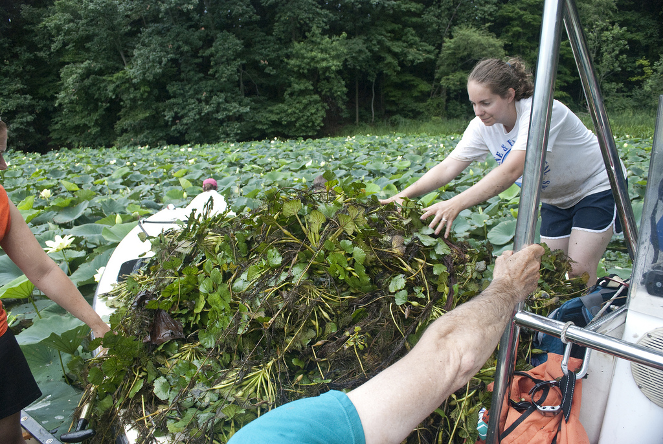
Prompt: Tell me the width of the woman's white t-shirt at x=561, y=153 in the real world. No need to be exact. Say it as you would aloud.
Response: Forty-one centimetres

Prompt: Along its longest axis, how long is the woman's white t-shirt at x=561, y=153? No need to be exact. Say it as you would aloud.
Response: Sixty-six centimetres

